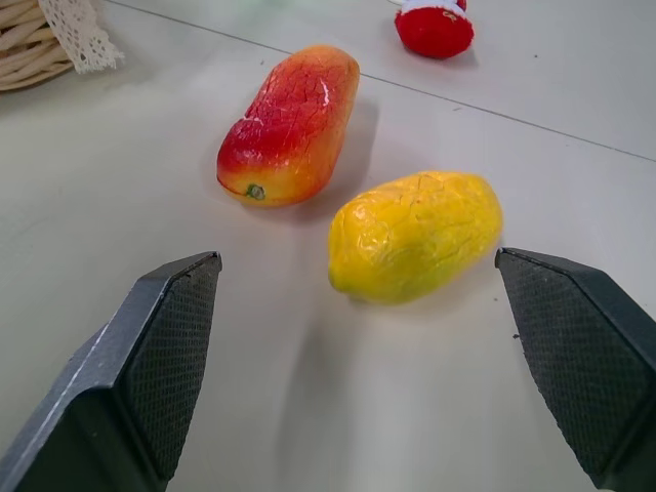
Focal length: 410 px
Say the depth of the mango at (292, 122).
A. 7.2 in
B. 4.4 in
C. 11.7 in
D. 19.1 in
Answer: A. 7.2 in
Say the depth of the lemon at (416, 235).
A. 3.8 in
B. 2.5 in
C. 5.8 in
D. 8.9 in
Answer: C. 5.8 in
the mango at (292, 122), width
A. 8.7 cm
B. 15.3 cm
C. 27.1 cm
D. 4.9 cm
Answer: D. 4.9 cm
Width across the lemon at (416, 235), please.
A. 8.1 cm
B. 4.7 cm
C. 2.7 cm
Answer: B. 4.7 cm
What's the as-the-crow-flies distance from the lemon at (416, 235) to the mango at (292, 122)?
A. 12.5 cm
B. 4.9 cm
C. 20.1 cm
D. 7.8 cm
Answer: D. 7.8 cm
